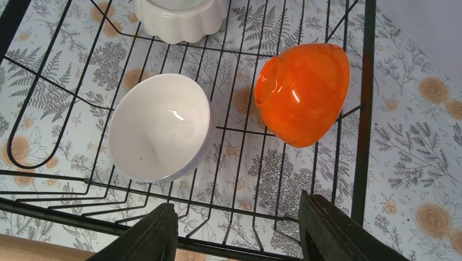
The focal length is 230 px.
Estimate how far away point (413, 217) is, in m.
0.29
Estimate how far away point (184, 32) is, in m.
0.32
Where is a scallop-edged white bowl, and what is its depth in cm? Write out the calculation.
Pixel: (177, 20)
Edge pixels: (141, 22), (222, 22)
Apparent size = 222 − 141 = 81 px
True size ≈ 11.5 cm
Depth = focal length × true size / apparent size = 230 × 11.5 / 81 = 32.7 cm
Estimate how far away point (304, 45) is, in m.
0.24
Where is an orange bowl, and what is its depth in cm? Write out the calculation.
Pixel: (303, 78)
Edge pixels: (282, 139), (318, 43)
Apparent size = √((318 − 282)² + (139 − 43)²) = 103 px
True size ≈ 10.4 cm
Depth = focal length × true size / apparent size = 230 × 10.4 / 103 = 23.2 cm
